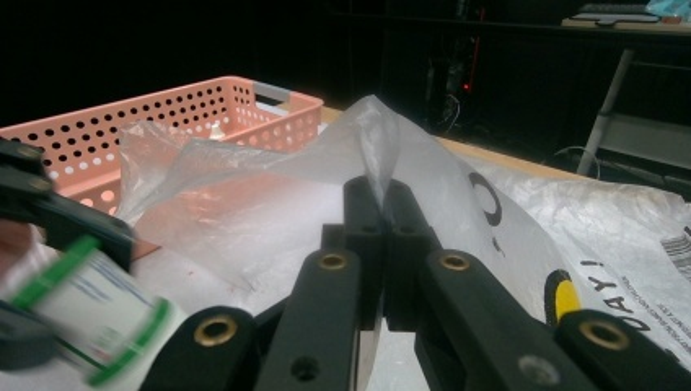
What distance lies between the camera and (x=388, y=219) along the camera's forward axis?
86mm

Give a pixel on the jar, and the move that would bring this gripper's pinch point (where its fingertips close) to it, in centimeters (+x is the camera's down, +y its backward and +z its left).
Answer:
[93, 313], offset (3.3, -0.5, 9.3)

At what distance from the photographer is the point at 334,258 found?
0.074 m

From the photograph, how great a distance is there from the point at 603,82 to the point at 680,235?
1381mm

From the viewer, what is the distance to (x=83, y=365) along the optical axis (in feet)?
0.392

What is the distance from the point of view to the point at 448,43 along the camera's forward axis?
1.755 metres

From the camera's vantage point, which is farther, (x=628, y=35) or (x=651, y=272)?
(x=628, y=35)

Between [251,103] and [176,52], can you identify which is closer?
[251,103]

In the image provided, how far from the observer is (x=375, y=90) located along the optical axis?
1.474 m

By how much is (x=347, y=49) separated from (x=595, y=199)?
125.8 centimetres

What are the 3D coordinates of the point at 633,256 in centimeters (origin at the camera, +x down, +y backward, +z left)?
(4.8, -27.3, -22.4)

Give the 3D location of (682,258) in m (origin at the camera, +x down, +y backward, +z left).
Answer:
(0.047, -0.262, -0.251)

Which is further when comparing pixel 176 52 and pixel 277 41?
pixel 277 41

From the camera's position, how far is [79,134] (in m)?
0.410

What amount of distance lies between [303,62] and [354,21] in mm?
266

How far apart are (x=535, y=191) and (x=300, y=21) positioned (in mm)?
1249

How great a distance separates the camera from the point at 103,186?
0.266 meters

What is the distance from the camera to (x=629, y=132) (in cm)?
134.1
